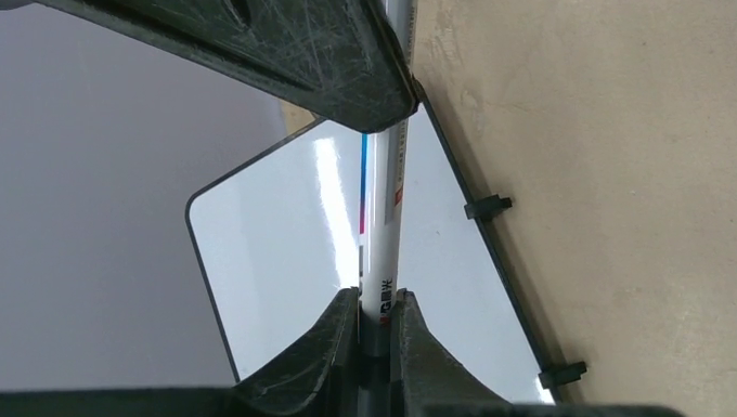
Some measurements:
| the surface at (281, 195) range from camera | 48 centimeters. |
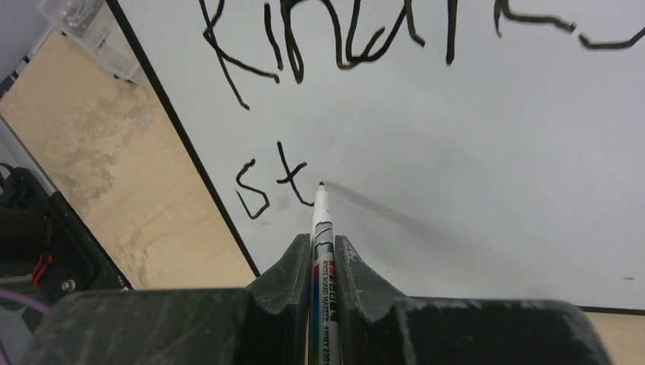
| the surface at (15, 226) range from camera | 36 centimeters. |
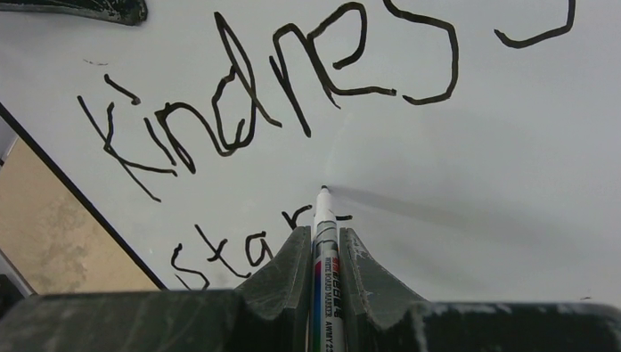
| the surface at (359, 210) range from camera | 20 centimeters. |
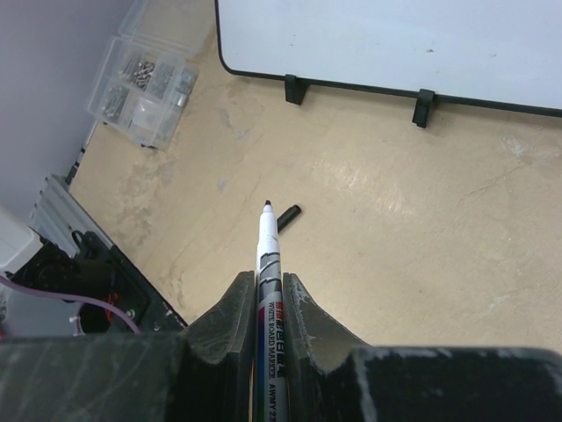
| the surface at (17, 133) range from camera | 66 centimeters. |
